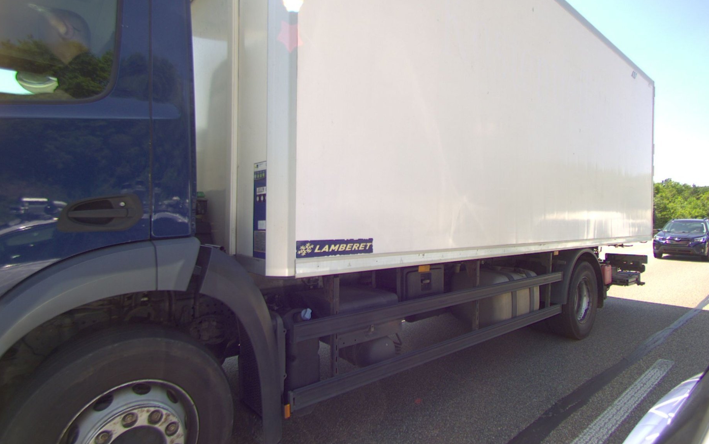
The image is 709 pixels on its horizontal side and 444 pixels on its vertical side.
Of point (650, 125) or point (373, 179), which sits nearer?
point (373, 179)

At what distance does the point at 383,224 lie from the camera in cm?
259

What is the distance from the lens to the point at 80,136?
160 cm

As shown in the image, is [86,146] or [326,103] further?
[326,103]

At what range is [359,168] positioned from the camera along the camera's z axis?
247cm

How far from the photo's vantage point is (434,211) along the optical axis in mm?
2924

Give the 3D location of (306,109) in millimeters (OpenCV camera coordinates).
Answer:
(-275, -616, 2189)

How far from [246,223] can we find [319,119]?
2.74 ft

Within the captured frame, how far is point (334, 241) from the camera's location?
230 centimetres

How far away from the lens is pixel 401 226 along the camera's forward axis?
271cm

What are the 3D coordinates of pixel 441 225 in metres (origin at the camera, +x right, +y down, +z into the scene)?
(0.68, 0.03, 2.99)

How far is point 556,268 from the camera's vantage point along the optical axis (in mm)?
4759

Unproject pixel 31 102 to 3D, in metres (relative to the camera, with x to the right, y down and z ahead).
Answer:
(-1.45, -0.51, 1.72)

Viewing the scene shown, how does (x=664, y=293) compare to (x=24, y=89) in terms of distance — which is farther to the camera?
(x=664, y=293)

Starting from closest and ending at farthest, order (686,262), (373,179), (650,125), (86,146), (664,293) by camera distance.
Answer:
(86,146)
(373,179)
(650,125)
(664,293)
(686,262)

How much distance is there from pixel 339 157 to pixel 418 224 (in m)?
0.84

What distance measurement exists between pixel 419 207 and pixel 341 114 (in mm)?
910

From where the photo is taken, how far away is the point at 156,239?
1.79 meters

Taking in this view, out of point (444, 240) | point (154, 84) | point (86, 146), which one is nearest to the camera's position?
point (86, 146)

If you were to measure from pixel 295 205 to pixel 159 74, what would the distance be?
2.96 feet

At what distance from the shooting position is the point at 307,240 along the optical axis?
2.17 meters

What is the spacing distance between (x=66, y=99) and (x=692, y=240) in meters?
20.2

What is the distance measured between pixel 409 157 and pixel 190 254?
63.2 inches
